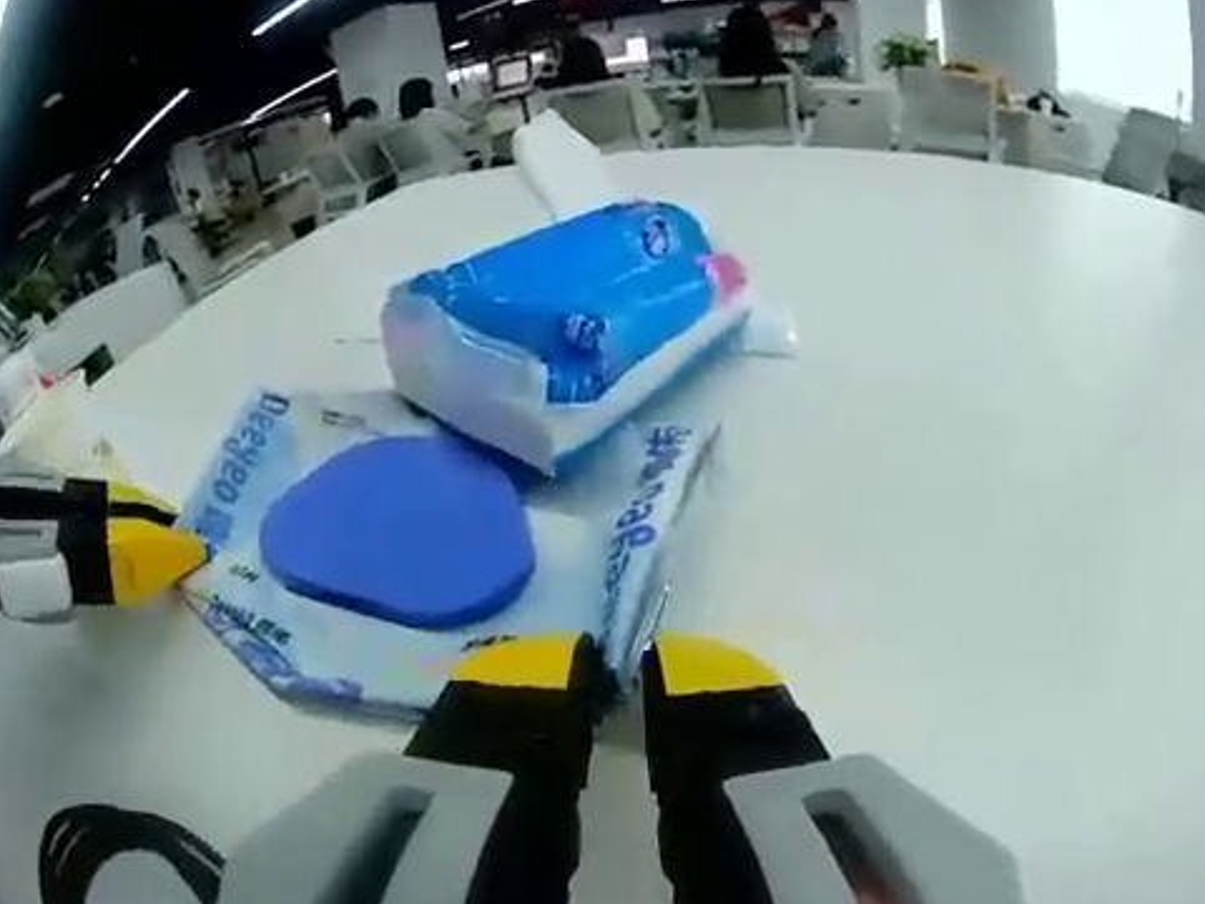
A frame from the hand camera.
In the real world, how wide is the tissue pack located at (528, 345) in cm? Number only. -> 8
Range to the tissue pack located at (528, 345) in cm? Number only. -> 17
